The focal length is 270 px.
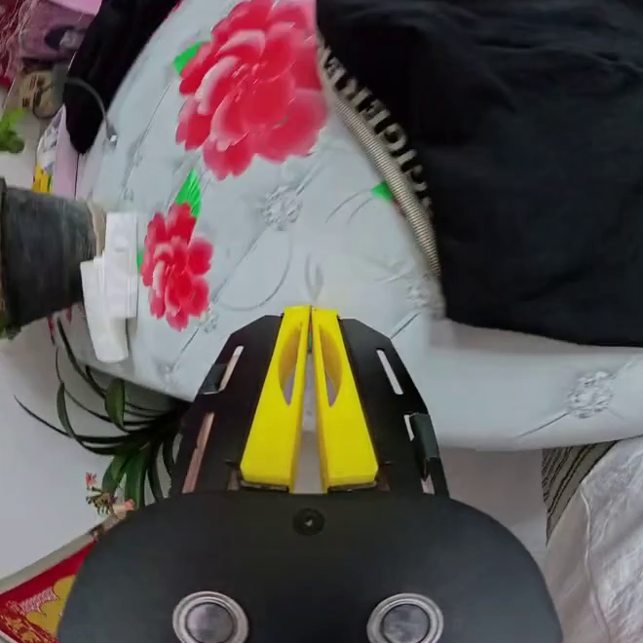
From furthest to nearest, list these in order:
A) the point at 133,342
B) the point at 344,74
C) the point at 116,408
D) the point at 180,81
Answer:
1. the point at 116,408
2. the point at 133,342
3. the point at 180,81
4. the point at 344,74

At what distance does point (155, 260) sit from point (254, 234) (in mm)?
155

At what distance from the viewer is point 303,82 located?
6.23 inches

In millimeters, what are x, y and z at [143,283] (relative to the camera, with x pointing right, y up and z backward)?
(-221, 45, -296)

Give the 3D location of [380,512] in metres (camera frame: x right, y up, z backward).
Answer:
(0.013, -0.041, -0.049)

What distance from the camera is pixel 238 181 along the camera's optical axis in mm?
204

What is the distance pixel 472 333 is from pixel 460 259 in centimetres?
4.7

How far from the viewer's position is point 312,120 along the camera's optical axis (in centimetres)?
16.5

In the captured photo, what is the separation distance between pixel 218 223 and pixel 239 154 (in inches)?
2.48

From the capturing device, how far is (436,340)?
161mm

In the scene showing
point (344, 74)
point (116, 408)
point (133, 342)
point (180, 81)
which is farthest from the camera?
point (116, 408)

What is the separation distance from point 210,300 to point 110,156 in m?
0.314

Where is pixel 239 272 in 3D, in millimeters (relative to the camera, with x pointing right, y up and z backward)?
(-70, 41, -222)

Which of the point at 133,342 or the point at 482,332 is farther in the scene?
the point at 133,342

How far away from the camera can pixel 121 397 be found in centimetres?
48.3

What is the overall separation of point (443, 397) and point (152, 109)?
42.2 cm

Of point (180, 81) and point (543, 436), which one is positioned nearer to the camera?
point (543, 436)

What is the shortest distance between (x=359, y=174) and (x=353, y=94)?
56 millimetres

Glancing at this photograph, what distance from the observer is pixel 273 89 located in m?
0.169

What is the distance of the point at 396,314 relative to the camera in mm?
170

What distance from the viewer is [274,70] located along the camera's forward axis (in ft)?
0.536

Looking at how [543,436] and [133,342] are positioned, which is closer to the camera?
[543,436]

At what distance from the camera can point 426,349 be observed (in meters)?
0.165
